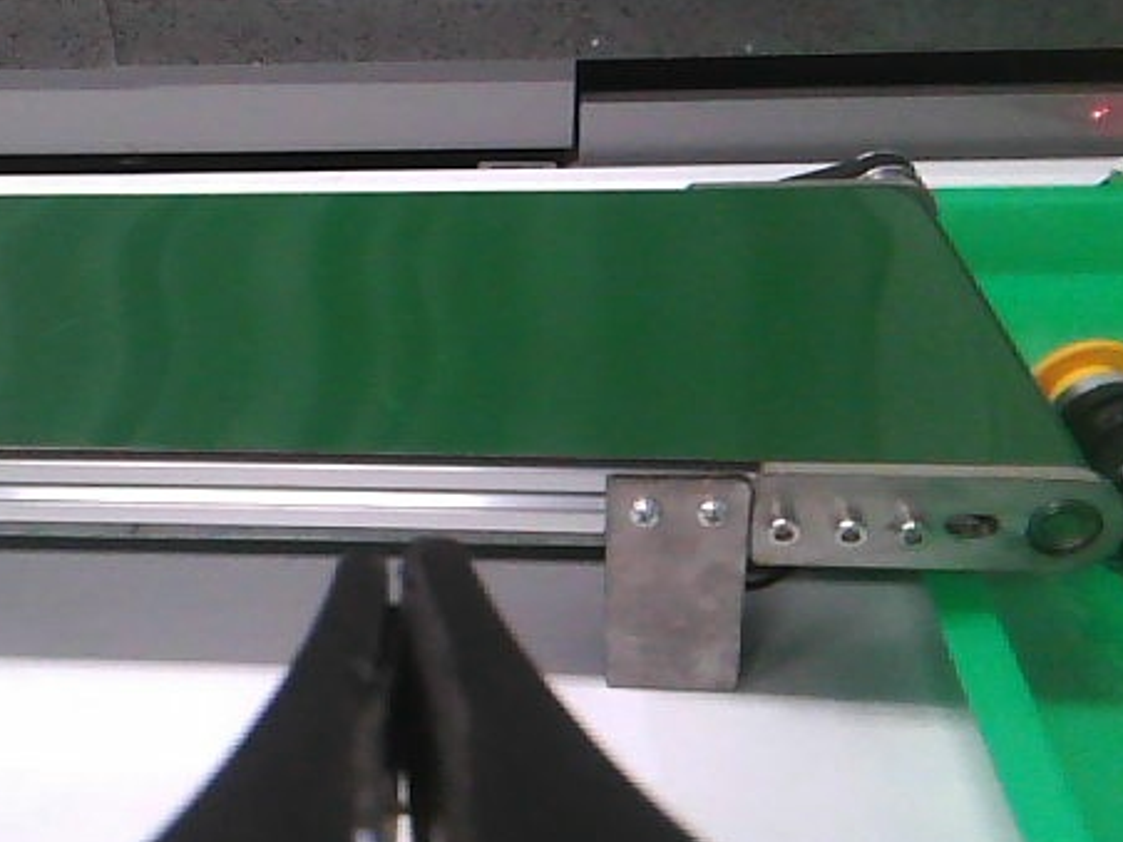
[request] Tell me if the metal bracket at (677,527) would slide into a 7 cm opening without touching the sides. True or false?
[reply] True.
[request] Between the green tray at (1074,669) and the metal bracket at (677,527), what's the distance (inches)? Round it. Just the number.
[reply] 4
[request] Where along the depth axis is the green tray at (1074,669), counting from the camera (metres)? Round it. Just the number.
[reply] 0.31
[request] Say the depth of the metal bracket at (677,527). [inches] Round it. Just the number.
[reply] 11
